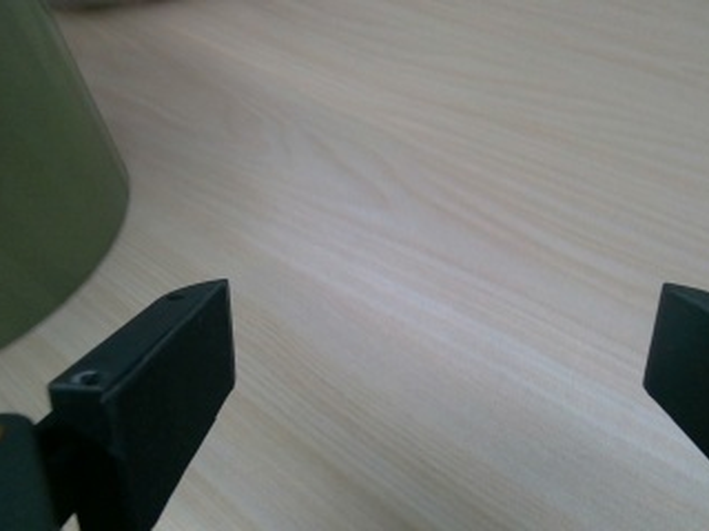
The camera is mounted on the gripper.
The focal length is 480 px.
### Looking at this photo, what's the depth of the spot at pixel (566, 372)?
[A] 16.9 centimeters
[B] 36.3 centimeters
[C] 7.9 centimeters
[A] 16.9 centimeters

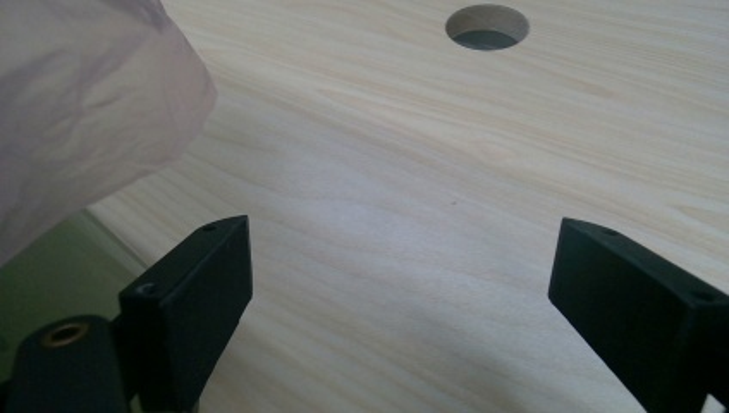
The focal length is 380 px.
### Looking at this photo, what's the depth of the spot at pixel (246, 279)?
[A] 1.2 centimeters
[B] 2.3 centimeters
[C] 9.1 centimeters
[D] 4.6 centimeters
[C] 9.1 centimeters

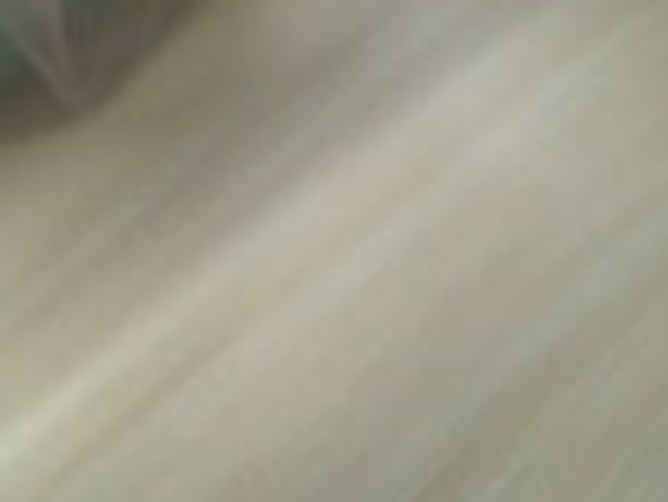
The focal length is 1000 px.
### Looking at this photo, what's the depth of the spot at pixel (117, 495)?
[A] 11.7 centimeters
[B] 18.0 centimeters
[B] 18.0 centimeters

